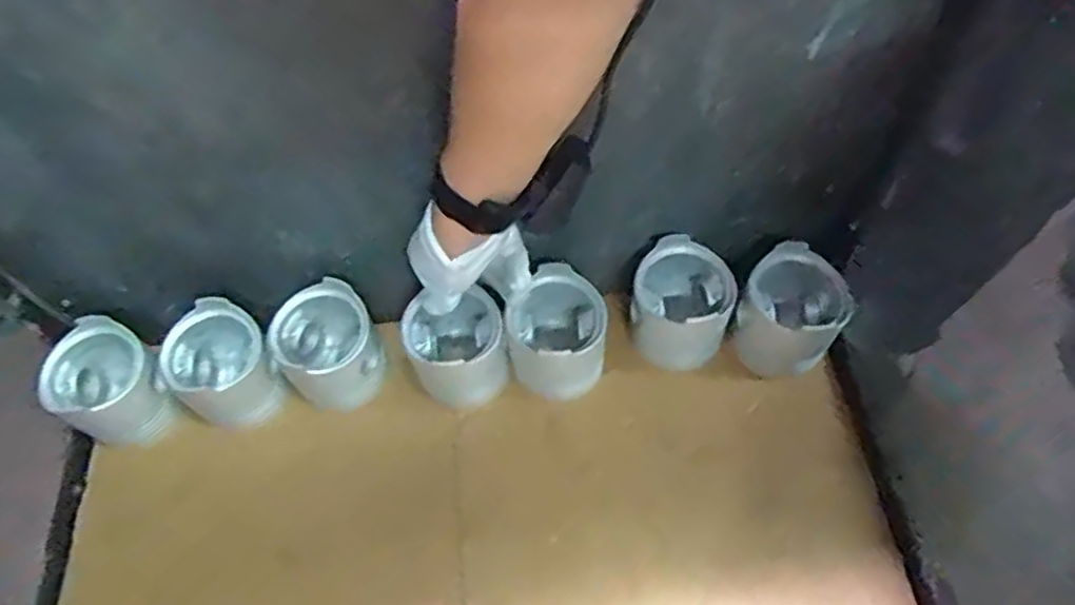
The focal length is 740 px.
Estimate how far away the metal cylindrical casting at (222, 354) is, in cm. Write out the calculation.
Endpoints: (175, 324), (277, 412)
True span ≈ 11.8 cm
Span in the image = √((277 − 175)² + (412 − 324)²) = 135 px
Depth = focal length × true span ÷ span in the image = 740 × 11.8 ÷ 135 = 64.7 cm
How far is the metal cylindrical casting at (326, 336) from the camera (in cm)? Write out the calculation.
Endpoints: (297, 293), (361, 406)
True span ≈ 11.6 cm
Span in the image = √((361 − 297)² + (406 − 293)²) = 130 px
Depth = focal length × true span ÷ span in the image = 740 × 11.6 ÷ 130 = 66.0 cm
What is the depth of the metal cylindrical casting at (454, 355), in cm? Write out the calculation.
Endpoints: (472, 286), (472, 409)
True span ≈ 10.7 cm
Span in the image = 409 − 286 = 123 px
Depth = focal length × true span ÷ span in the image = 740 × 10.7 ÷ 123 = 64.4 cm
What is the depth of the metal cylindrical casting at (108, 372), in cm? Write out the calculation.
Endpoints: (53, 346), (172, 425)
True span ≈ 12.3 cm
Span in the image = √((172 − 53)² + (425 − 346)²) = 143 px
Depth = focal length × true span ÷ span in the image = 740 × 12.3 ÷ 143 = 63.7 cm
